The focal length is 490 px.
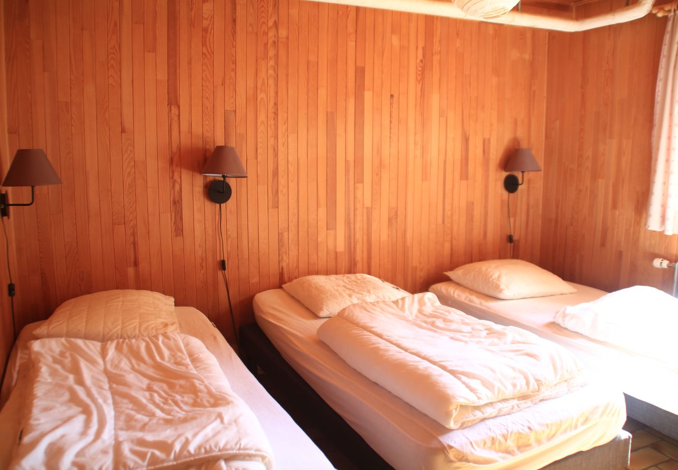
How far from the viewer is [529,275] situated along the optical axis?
10.8ft

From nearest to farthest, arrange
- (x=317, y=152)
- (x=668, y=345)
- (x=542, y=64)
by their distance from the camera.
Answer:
(x=668, y=345)
(x=317, y=152)
(x=542, y=64)

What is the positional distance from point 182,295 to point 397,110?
74.7 inches

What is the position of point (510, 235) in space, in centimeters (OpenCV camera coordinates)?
(138, 1, 393)

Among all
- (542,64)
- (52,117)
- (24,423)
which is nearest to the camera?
(24,423)

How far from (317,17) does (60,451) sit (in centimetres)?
277

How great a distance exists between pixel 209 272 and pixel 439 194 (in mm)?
1754

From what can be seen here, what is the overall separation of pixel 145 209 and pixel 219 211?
0.42 m

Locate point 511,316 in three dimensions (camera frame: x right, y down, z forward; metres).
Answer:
(1.00, 0.47, 2.85)

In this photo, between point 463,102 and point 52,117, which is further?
point 463,102

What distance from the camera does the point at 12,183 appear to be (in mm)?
2119

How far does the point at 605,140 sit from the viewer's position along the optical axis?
3.54m

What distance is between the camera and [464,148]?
3688 millimetres

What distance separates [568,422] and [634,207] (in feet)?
7.24

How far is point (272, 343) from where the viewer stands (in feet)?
8.97

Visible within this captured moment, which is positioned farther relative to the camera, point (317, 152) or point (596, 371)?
point (317, 152)

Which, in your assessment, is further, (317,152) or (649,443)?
(317,152)

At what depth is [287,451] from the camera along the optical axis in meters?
1.51

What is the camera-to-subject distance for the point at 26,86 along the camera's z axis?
8.27 feet

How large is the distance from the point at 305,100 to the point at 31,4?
154 centimetres

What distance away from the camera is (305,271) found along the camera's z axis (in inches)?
129

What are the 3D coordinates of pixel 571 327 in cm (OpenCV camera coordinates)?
(121, 48, 254)

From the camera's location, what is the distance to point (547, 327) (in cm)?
265
